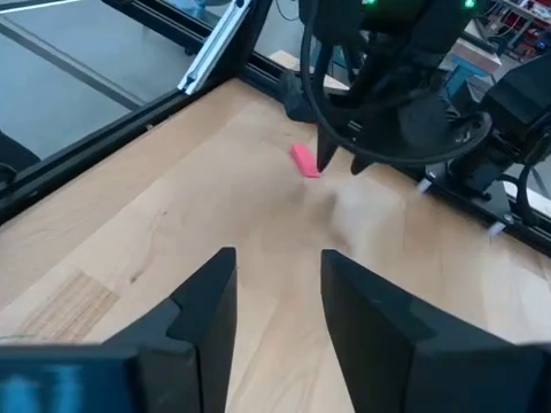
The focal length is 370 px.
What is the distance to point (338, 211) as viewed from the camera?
39.9cm

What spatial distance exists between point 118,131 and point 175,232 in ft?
0.425

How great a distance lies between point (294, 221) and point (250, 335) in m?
0.132

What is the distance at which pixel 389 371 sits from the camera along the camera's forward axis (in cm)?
7.0

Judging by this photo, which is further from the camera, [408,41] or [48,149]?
[48,149]

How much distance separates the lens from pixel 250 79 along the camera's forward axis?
524 millimetres

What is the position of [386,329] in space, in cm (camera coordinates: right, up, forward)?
(2.1, -2.3, 7.1)

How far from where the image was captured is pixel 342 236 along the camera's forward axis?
373 millimetres

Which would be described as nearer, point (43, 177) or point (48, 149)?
point (43, 177)

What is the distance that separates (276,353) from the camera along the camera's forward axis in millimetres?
253

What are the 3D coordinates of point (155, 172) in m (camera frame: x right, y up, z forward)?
(-0.109, 0.031, 0.328)

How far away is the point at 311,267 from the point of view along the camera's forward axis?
12.77 inches

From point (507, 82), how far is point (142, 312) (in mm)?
452

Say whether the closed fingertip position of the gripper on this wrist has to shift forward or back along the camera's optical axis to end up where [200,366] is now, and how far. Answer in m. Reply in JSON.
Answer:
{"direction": "back", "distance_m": 0.053}

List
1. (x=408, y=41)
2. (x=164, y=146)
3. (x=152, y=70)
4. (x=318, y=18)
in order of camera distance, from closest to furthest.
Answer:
(x=318, y=18) → (x=408, y=41) → (x=164, y=146) → (x=152, y=70)

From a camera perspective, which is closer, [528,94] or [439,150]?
[439,150]

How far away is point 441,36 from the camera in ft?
0.910

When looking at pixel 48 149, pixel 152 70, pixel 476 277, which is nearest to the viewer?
pixel 476 277

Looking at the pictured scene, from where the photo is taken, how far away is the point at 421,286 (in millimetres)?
369

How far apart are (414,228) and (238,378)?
286mm

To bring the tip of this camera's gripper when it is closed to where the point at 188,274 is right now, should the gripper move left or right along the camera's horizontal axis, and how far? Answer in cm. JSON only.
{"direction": "left", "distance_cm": 6.6}

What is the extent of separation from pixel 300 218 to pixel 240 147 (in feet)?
0.359

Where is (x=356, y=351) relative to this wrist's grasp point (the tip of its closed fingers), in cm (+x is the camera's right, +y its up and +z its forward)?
(1.5, -1.4, -2.6)

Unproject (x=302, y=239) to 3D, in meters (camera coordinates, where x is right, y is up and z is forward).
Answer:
(0.024, -0.030, 0.346)

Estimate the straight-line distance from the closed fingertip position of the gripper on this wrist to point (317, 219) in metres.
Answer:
0.269

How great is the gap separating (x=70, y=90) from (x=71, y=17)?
0.804m

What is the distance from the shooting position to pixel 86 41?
193.4 cm
